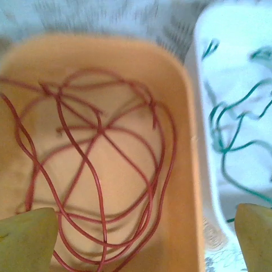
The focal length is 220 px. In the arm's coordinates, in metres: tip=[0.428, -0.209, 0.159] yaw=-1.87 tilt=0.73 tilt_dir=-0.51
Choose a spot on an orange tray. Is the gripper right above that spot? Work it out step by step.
Orange tray: pixel (184, 170)
Going straight down, the gripper lands at: (120, 205)
Error right in the picture ≈ 0.051 m
Error up in the picture ≈ 0.030 m
Picture right, in the arm's axes = (cos(yaw), sin(yaw)) = (cos(-1.87), sin(-1.87)) = (-0.295, -0.956)
Picture up, in the arm's axes = (-sin(yaw), cos(yaw)) = (0.956, -0.295)
Move = error right · picture right + error up · picture up = 0.051 · (-0.295, -0.956) + 0.030 · (0.956, -0.295) = (0.014, -0.058) m
New position = tip + move = (0.428, -0.209) + (0.014, -0.058) = (0.442, -0.267) m
Length of the move = √(0.014² + (-0.058)²) = 0.060 m
Lined up (within 0.02 m)? 0.060 ≥ 0.02, so no
